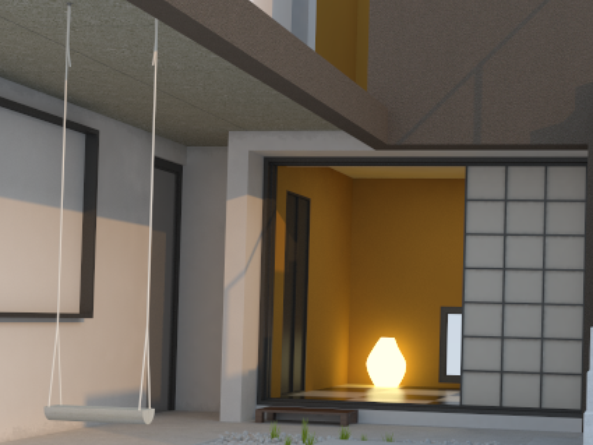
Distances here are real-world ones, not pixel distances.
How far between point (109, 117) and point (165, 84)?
1517 millimetres

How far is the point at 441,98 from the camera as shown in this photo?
8.67 metres

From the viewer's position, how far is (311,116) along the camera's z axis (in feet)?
28.1

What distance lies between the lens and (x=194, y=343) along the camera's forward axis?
10.3 metres

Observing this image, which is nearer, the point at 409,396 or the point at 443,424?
the point at 443,424

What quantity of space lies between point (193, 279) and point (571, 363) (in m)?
3.22

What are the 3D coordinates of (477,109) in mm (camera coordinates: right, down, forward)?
(1271, -792, 8590)

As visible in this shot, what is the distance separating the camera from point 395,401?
9.92 metres

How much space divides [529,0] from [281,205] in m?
2.77

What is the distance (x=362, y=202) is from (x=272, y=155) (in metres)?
2.87

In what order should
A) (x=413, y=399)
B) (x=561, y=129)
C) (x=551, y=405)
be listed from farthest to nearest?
(x=413, y=399)
(x=551, y=405)
(x=561, y=129)

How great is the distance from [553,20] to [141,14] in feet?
12.0

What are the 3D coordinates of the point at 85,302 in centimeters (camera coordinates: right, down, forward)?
(-142, 54, 853)

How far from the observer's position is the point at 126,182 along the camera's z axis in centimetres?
929

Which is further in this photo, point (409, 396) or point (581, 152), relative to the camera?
point (409, 396)

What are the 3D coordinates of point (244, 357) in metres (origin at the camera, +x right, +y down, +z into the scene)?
(-0.38, 1.02, 9.33)

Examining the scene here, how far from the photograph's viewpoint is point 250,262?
944cm

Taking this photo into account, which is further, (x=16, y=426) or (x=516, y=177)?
(x=516, y=177)

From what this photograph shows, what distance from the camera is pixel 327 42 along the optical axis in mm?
11464

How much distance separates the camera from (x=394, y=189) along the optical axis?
12.3m

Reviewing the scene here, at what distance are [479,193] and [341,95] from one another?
2.17 metres

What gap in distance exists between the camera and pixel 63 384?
8361mm

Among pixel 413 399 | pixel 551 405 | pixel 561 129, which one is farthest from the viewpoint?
pixel 413 399
